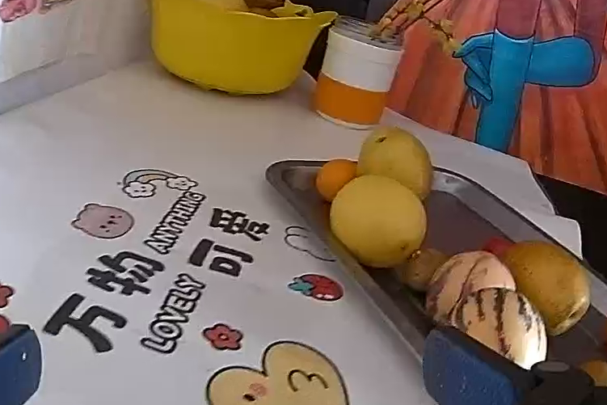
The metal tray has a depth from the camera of 46.2 cm.
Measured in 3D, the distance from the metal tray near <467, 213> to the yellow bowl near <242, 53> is 26.6 cm.
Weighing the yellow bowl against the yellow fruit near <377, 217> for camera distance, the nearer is the yellow fruit.
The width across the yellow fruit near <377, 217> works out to 5.6 cm.
